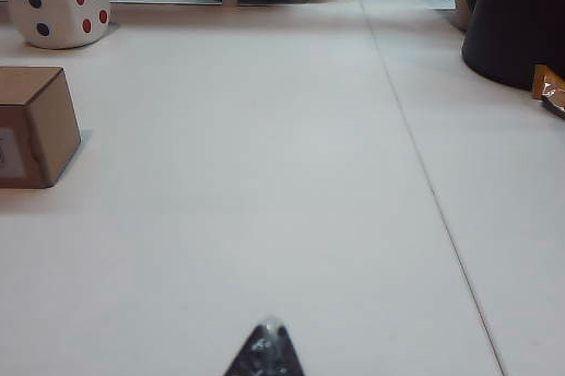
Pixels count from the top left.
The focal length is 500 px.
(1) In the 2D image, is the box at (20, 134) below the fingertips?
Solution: no
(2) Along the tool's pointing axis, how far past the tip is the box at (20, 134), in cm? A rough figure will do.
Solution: 22cm
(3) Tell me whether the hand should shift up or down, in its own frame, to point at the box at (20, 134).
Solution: down
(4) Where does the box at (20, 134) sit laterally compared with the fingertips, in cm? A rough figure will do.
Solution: 20cm to the left
